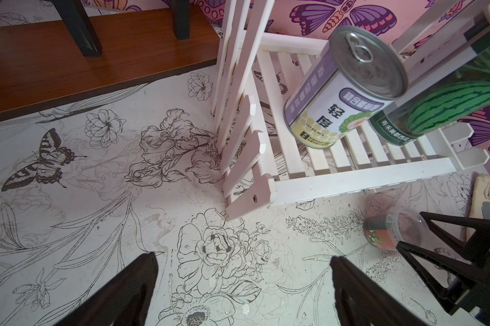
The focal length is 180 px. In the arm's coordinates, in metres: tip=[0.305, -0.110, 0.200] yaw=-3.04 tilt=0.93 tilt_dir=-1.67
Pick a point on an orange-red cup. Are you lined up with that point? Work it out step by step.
Orange-red cup: pixel (384, 232)
Spot straight below the gripper: (210, 256)
Error right in the picture: about 0.275 m
Error up in the picture: about 0.030 m
Picture right, in the arm's axes = (cos(yaw), sin(yaw)) = (cos(-3.04), sin(-3.04)) = (-0.995, -0.101)
Picture up, in the arm's axes = (-sin(yaw), cos(yaw)) = (0.101, -0.995)
Move = error right * picture right + error up * picture up = 0.275 * (-0.995, -0.101) + 0.030 * (0.101, -0.995) = (-0.271, -0.058) m
Goal = tip + move = (0.305, -0.110) + (-0.271, -0.058) = (0.034, -0.168) m
Distance to move = sqrt((-0.271)^2 + (-0.058)^2) = 0.277 m
Lined up (within 0.02 m)? 0.277 >= 0.02, so no
